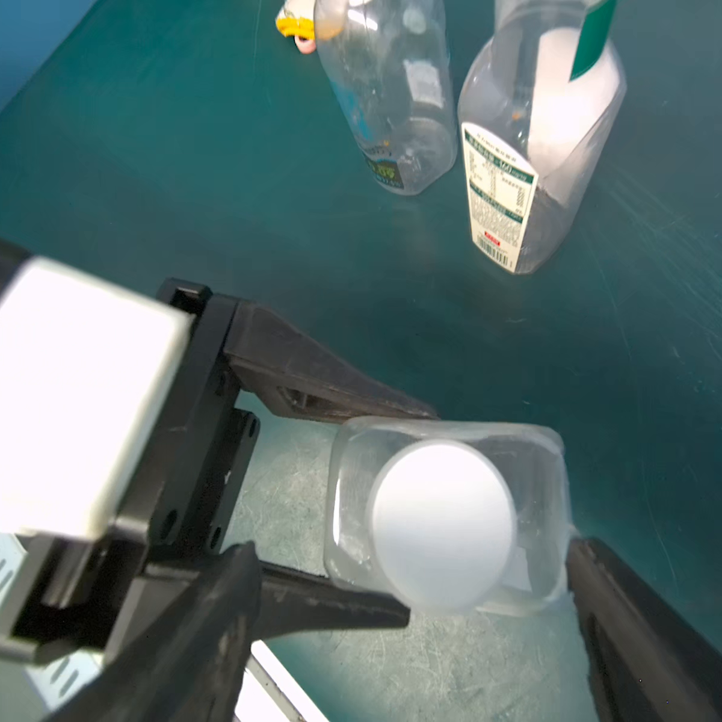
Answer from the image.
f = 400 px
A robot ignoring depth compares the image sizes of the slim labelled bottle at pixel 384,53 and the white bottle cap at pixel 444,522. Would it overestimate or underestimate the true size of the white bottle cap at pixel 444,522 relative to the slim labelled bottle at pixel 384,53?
overestimate
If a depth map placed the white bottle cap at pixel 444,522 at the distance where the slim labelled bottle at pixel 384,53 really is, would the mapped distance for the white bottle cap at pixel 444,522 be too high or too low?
too high
